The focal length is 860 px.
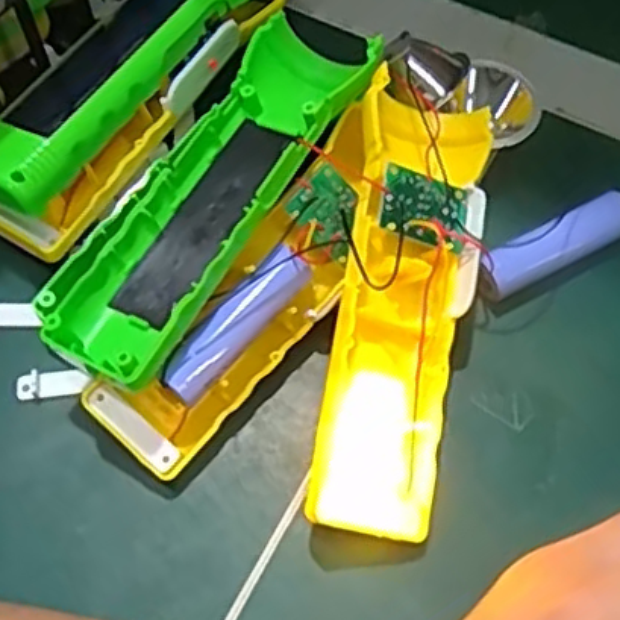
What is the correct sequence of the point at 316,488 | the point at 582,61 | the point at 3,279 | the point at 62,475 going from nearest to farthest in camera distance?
the point at 316,488 < the point at 62,475 < the point at 3,279 < the point at 582,61

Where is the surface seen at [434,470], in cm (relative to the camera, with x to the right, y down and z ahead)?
(4.2, 5.4, 29.4)

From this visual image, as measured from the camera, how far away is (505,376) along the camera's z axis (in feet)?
1.065

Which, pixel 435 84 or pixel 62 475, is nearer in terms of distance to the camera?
pixel 62 475

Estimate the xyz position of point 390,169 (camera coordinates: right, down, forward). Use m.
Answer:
(0.028, -0.049, 0.301)

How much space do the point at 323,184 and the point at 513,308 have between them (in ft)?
0.288

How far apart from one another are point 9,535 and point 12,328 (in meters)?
0.079

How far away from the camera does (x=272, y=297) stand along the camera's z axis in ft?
0.989

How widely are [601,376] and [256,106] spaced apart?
6.54 inches

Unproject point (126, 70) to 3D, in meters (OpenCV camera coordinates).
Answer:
(-0.071, -0.092, 0.327)

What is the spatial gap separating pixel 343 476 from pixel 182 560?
62mm

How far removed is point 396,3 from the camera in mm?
406

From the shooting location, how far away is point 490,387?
1.059 ft

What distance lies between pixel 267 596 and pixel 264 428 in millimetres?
58

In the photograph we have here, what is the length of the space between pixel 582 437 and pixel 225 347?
13.1 centimetres

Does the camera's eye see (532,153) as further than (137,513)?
Yes

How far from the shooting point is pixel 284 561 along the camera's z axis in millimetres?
295

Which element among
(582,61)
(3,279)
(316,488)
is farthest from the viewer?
(582,61)

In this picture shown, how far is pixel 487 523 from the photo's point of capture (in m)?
0.296

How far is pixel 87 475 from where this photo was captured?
307 millimetres

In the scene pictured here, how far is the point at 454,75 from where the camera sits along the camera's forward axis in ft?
1.145

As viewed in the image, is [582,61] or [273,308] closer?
[273,308]

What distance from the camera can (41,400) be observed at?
12.53 inches
